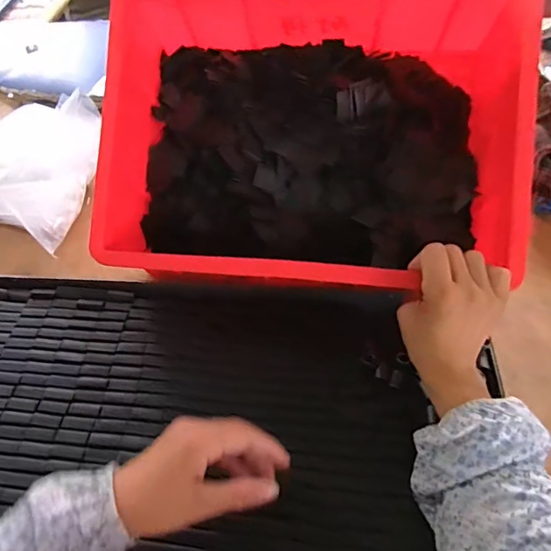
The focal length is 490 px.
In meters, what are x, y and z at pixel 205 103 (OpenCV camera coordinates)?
(-0.085, -0.197, 0.582)

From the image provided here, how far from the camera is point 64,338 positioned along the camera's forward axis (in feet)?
1.758

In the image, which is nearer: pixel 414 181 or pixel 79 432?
pixel 79 432

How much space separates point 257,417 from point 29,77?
78.7 centimetres

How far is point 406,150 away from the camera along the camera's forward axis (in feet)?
1.890

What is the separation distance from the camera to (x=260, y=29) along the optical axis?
57.9 cm

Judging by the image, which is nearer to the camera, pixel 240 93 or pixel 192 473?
pixel 192 473

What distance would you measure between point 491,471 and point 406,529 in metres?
0.088

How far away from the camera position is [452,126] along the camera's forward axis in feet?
1.957

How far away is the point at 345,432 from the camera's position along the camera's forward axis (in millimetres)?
466

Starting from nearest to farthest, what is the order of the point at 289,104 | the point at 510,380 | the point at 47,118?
the point at 510,380 → the point at 289,104 → the point at 47,118

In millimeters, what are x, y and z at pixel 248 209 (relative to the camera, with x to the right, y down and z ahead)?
(-33, -72, 559)

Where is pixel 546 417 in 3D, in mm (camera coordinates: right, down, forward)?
(257, 140, 502)

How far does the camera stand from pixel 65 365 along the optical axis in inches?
20.11

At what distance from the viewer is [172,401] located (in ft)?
1.578

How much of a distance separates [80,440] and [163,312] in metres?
0.167

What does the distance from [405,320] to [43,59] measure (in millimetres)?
982

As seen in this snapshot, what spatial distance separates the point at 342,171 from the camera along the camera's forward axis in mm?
563

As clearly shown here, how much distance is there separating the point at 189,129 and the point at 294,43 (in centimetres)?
15.8

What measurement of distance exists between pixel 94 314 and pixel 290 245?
0.794ft

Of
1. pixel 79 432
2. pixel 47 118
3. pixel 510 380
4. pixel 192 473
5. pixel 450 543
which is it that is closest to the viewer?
pixel 192 473

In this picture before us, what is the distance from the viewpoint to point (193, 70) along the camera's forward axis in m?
0.595
